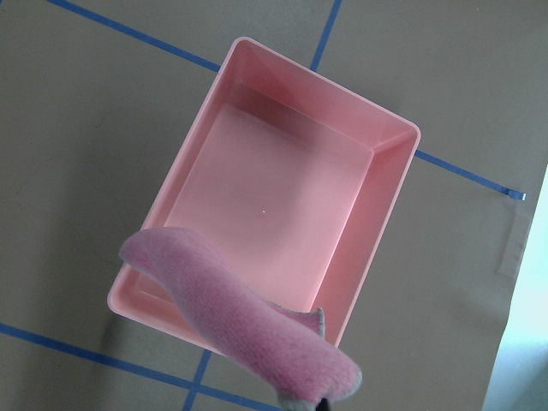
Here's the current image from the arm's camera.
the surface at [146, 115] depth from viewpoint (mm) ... 515
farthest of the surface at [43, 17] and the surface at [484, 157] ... surface at [484, 157]
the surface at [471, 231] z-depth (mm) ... 589
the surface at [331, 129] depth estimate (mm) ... 559
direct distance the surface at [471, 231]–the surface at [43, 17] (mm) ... 655
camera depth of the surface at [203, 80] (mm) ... 532
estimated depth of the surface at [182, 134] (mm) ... 521
